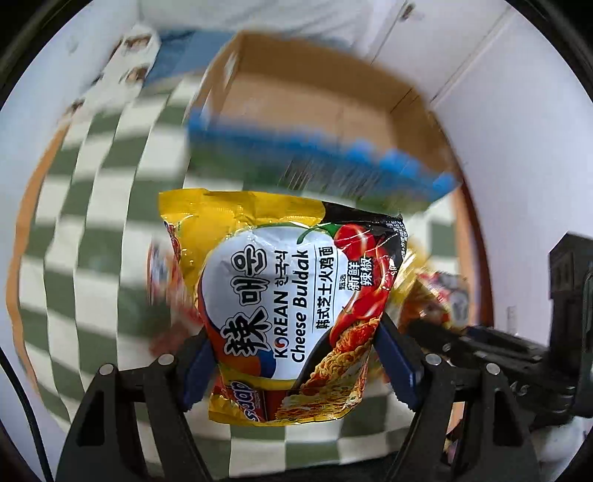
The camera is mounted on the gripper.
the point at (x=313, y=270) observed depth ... 8.9 cm
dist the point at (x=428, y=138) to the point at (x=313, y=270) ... 33.3 cm
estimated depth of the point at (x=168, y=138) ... 26.5 cm
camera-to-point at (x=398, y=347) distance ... 8.0 cm
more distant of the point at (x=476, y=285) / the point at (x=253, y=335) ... the point at (x=476, y=285)
